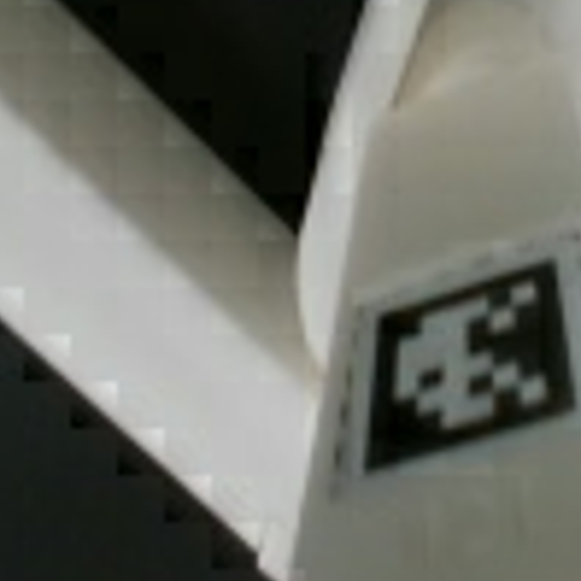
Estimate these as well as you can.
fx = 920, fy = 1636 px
Does the spot at pixel (x=542, y=149) appear deeper in the image than the spot at pixel (x=38, y=96)?
No
How far away from the viewer does the spot at pixel (x=243, y=337) sit in inches?
6.2
I need to know which is nearer the camera, the spot at pixel (x=507, y=536) or the spot at pixel (x=102, y=44).
spot at pixel (x=507, y=536)
Estimate how far from the lens the spot at pixel (x=220, y=202) is. Report lengths in inches.
6.8
Estimate depth: the spot at pixel (x=79, y=44). Report lengths in inches.
6.9
